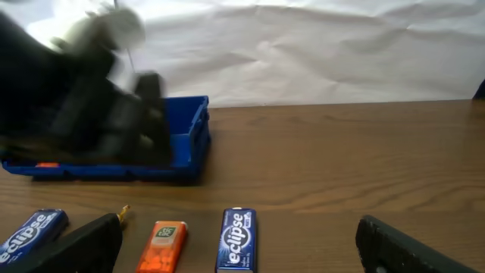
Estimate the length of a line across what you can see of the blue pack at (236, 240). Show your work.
Physical size ≈ 3.7 cm
Edges: (220, 240), (255, 240)
Size in the image = 255 - 220 = 35 px
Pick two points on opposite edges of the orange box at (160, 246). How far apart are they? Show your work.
Physical size ≈ 3.8 cm
Edges: (147, 242), (179, 254)
Size in the image = √((179 - 147)² + (254 - 242)²) = 34 px
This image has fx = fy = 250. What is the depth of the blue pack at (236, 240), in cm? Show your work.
Distance = focal length · physical size / size in the image = 250 · 3.7 / 35 = 26.4 cm
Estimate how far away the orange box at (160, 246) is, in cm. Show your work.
Distance = focal length · physical size / size in the image = 250 · 3.8 / 34 = 27.9 cm
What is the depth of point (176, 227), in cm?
28.6
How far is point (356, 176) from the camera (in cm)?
37.4
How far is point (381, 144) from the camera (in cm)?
44.2
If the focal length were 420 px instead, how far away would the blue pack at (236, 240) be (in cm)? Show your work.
Distance = focal length · physical size / size in the image = 420 · 3.7 / 35 = 44.4 cm
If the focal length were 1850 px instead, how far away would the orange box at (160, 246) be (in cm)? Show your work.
Distance = focal length · physical size / size in the image = 1850 · 3.8 / 34 = 206.8 cm
